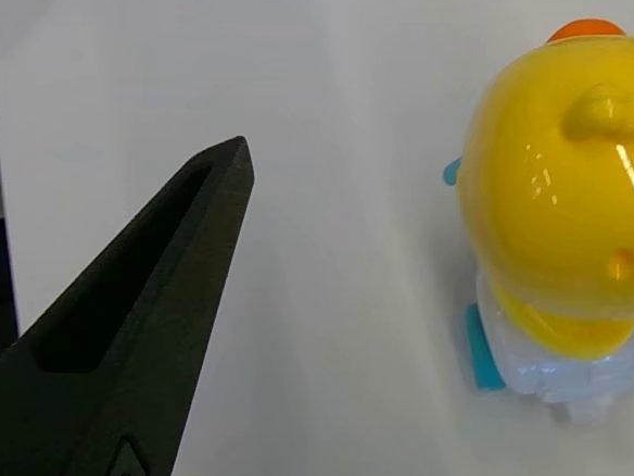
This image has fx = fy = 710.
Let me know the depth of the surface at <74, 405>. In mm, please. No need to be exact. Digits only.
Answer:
81
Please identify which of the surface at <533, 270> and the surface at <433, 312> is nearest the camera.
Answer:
surface at <533, 270>
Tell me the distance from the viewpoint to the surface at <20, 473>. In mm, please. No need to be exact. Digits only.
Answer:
74
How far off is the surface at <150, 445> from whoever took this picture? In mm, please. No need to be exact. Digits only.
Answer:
92
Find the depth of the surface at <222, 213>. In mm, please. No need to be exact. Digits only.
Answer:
118
